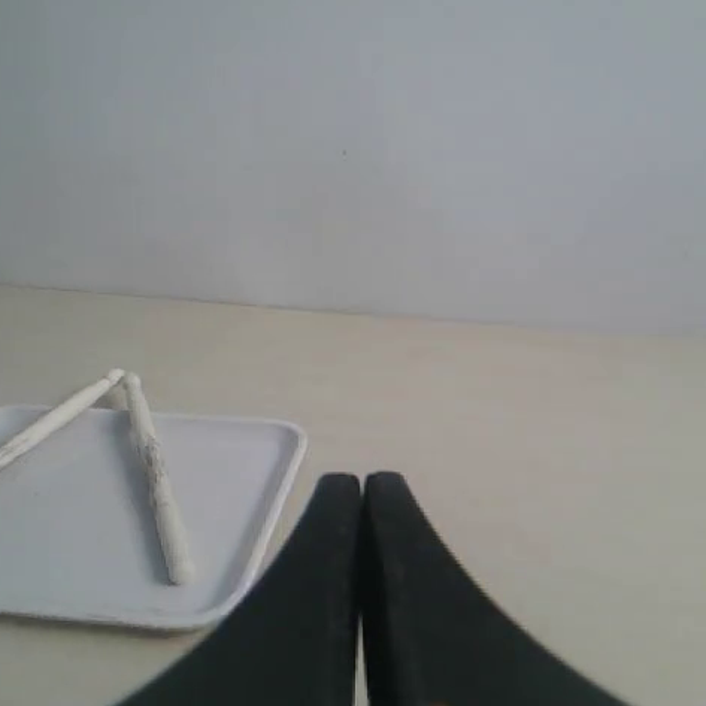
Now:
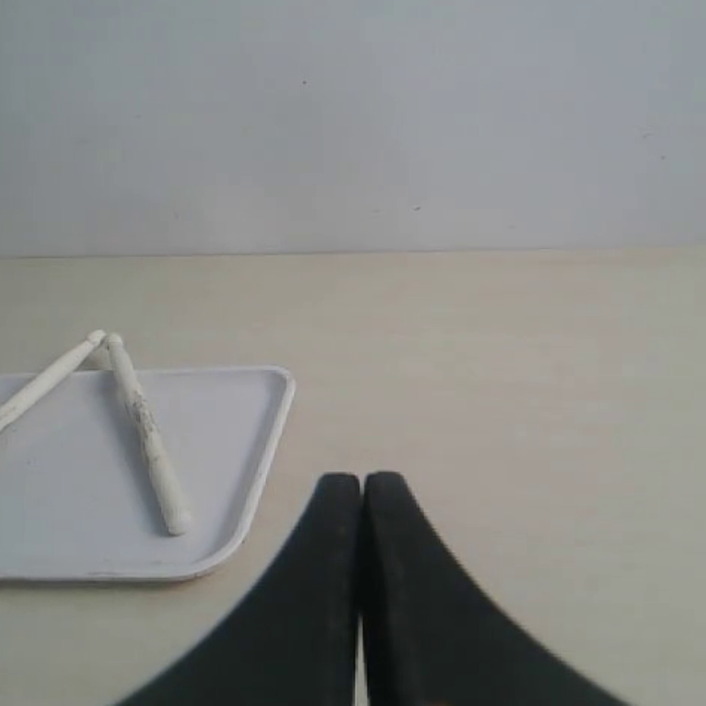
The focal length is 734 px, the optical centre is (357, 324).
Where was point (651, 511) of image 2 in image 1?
[654, 605]
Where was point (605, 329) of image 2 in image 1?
[615, 415]
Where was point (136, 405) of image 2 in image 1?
[148, 448]
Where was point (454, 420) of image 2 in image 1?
[462, 492]
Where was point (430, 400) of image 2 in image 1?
[439, 470]
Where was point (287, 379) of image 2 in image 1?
[299, 436]
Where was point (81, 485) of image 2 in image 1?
[87, 524]
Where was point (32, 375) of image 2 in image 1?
[46, 407]
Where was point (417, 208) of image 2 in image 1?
[437, 277]
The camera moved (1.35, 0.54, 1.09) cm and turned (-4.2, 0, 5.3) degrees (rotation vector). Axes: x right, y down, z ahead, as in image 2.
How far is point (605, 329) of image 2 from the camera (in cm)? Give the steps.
Match in image 1: (615, 415)
Lens distortion: small
With the camera's turn undone = (615, 415) rotated by (4.2, 0, -5.3) degrees = (618, 337)
Disparity in x = 618 - 605 = 13 px
Pixels from centre = 618 - 357 = 261 px
Depth = (focal length × move right - pixels from centre × move ahead) / disparity = (734 × 1.35 - 261 × 1.09) / 13 = (990.9 - 284.49) / 13 = 706.41 / 13 = 54.3 cm
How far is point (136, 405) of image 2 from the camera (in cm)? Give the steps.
Match in image 1: (148, 448)
Lens distortion: small
With the camera's turn undone = (148, 448) rotated by (4.2, 0, -5.3) degrees = (160, 412)
Disparity in x = 160 - 136 = 24 px
Pixels from centre = 160 - 357 = -197 px
Depth = (focal length × move right - pixels from centre × move ahead) / disparity = (734 × 1.35 - (-197) × 1.09) / 24 = (990.9 - (-214.73)) / 24 = 1205.63 / 24 = 50.2 cm
